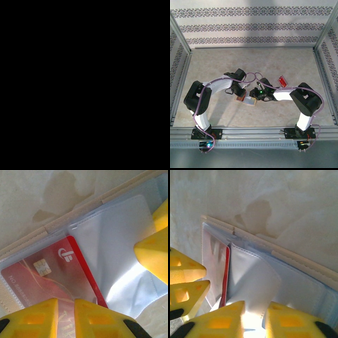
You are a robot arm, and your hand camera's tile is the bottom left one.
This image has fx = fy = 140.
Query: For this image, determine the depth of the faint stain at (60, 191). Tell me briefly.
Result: Roughly 3.7 in from the viewpoint.
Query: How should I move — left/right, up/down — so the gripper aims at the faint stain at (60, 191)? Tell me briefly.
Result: Just 0.2 in to the left and 2.8 in up.
